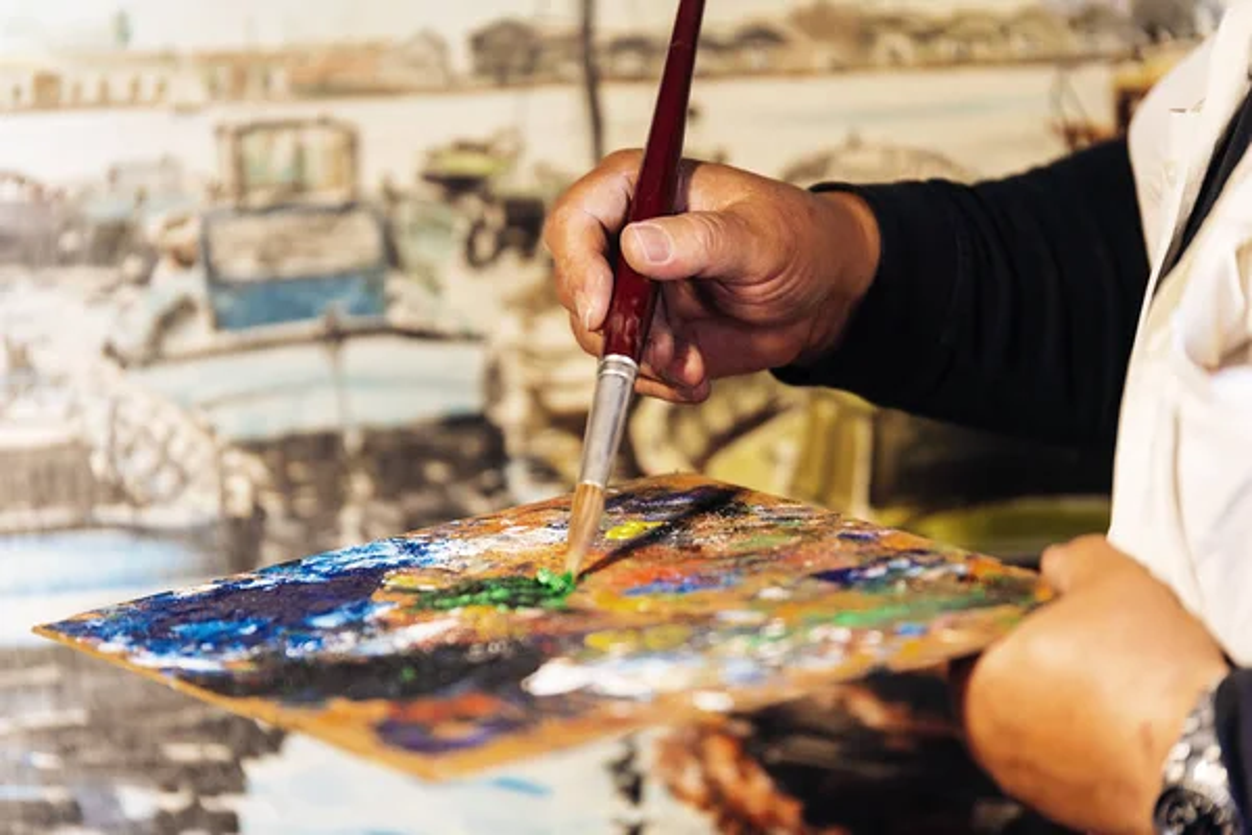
How much does the paint-covered palette at x=558, y=643 measure along its longest side, in metres?
0.36 m

The paint-covered palette at x=558, y=643 is how far from the camera, in metres?
0.77 m

